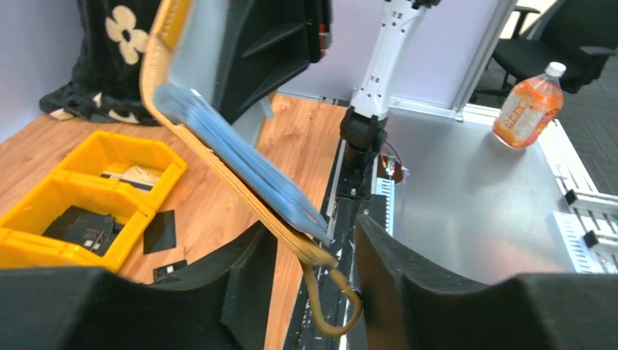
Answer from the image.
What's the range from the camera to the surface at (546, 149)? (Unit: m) 0.794 metres.
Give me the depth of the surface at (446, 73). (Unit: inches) 32.4 inches.
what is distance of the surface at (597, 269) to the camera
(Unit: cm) 56.9 centimetres.
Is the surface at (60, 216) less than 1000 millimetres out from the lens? Yes.
